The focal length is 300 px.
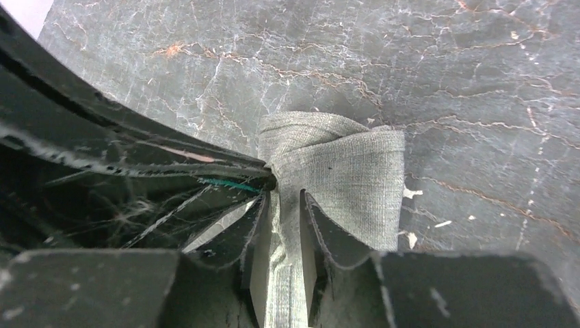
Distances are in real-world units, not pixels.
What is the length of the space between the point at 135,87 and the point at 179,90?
0.209 ft

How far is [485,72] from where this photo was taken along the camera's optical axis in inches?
5.82

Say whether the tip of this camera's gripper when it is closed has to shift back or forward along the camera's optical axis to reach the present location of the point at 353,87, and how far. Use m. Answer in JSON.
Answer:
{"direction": "forward", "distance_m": 0.030}

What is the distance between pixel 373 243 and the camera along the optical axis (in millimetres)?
150

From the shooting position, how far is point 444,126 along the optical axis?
154mm

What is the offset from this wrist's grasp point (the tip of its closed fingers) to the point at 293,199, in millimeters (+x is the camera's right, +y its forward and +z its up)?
(4, 10, -2)

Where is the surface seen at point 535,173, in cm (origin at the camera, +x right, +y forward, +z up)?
(11.3, 13.4, -0.4)

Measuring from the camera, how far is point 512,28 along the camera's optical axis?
0.144 metres

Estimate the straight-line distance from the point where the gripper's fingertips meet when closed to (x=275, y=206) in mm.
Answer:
15

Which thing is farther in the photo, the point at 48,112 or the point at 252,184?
the point at 252,184

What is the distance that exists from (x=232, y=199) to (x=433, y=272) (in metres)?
0.115

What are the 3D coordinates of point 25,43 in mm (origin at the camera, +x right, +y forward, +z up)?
(-76, 85, 35)

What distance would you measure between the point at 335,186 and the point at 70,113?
0.378 ft

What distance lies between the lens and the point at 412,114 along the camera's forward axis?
0.532 ft

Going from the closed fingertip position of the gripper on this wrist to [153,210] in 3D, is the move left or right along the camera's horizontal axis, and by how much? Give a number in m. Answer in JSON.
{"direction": "left", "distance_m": 0.051}

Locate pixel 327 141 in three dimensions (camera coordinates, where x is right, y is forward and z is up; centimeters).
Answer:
(2.0, 15.5, 1.2)

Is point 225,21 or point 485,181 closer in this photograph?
point 485,181

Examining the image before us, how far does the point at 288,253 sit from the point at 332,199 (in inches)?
1.62

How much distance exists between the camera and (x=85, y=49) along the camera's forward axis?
339 mm

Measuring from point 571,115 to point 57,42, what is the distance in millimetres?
503

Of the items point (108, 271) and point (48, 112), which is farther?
point (48, 112)

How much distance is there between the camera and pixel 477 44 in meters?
0.151

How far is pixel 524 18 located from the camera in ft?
0.468

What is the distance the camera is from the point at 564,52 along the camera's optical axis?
134mm

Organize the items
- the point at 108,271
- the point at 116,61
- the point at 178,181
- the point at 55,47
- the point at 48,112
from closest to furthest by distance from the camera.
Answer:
the point at 108,271, the point at 48,112, the point at 178,181, the point at 116,61, the point at 55,47

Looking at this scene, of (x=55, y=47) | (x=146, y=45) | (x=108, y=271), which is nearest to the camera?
(x=108, y=271)
